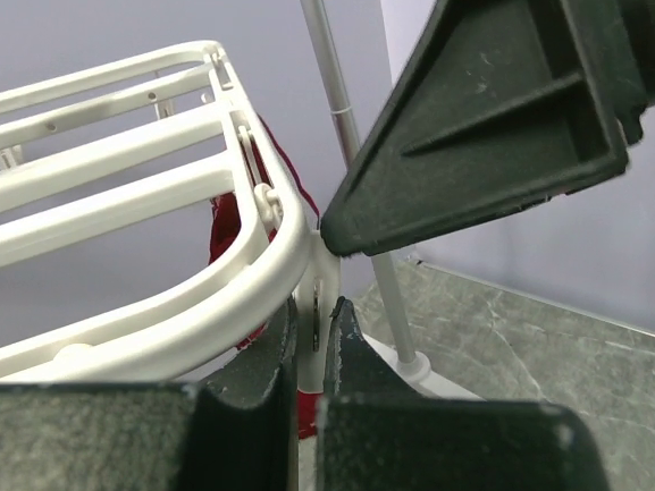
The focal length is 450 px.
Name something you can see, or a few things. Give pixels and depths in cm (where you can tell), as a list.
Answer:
- small white dangling clip (316,287): 13.7 cm
- white plastic rectangular hanger (126,327)

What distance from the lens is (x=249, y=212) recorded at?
0.436 feet

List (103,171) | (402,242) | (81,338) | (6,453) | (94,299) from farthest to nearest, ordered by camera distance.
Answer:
1. (94,299)
2. (103,171)
3. (402,242)
4. (81,338)
5. (6,453)

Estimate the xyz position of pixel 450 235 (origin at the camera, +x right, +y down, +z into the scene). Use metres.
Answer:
(0.231, -0.019, 0.832)

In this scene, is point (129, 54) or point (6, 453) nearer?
point (6, 453)

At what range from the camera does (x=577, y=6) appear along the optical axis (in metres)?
0.10

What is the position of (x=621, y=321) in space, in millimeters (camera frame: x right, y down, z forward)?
(450, 116, 659)

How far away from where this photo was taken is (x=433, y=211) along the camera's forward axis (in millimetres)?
122

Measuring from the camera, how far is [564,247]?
670 mm

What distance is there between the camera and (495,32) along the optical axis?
0.12 meters

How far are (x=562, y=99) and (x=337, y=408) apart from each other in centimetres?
11.1

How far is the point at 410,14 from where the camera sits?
0.67 meters

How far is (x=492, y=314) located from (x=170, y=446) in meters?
0.72

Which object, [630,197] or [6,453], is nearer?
[6,453]

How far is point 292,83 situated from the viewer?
24.58 inches

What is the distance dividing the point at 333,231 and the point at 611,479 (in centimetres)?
49.5

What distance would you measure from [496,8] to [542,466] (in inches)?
4.93

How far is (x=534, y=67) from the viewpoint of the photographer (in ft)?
0.39
